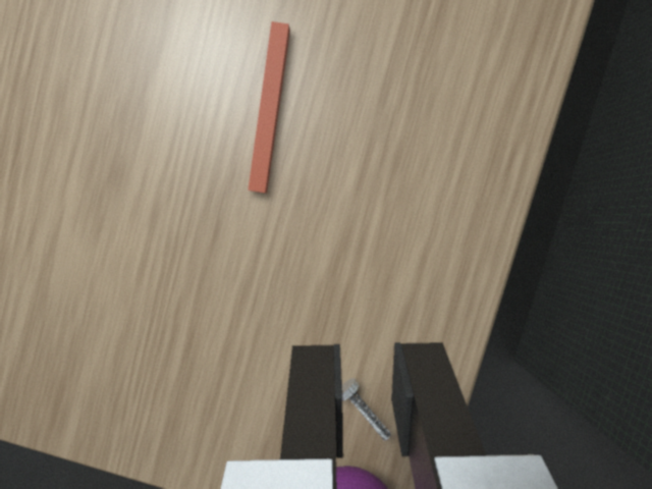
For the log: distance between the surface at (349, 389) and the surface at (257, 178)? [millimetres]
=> 129
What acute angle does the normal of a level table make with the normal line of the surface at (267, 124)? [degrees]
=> 0
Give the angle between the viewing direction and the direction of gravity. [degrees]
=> 4
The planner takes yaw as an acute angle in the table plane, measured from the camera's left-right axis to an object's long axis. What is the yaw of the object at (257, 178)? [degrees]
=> 81
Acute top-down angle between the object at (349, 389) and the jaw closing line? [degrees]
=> 52
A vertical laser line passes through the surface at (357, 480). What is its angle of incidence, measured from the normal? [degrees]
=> 83
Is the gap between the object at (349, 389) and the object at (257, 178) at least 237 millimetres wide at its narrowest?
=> No.
